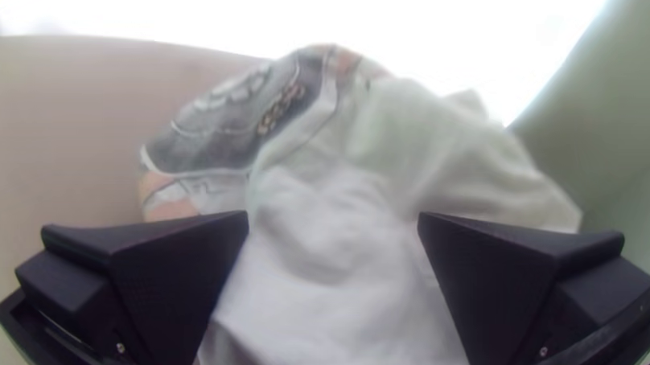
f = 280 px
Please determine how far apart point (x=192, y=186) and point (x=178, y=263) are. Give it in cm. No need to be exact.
Approximately 7 cm
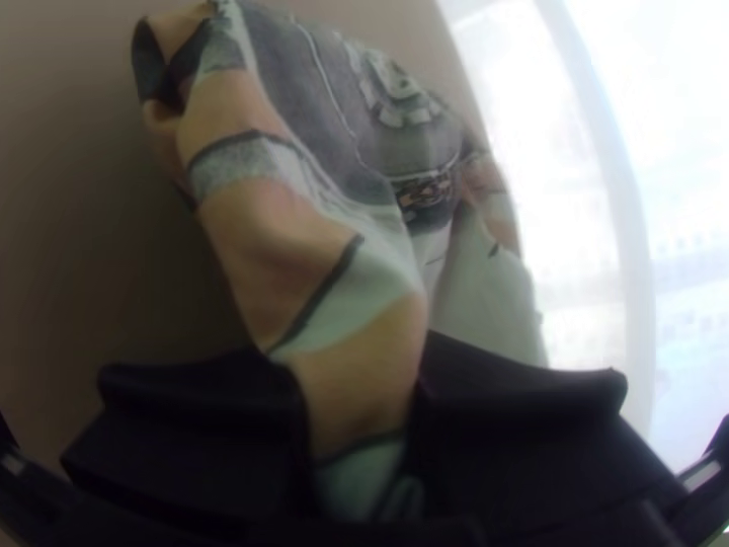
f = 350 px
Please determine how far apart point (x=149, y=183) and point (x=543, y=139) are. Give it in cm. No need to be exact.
Approximately 59 cm
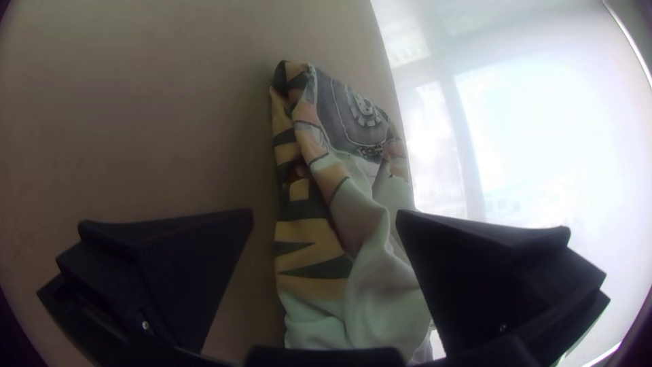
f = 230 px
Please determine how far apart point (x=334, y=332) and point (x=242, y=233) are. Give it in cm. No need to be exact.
Approximately 9 cm
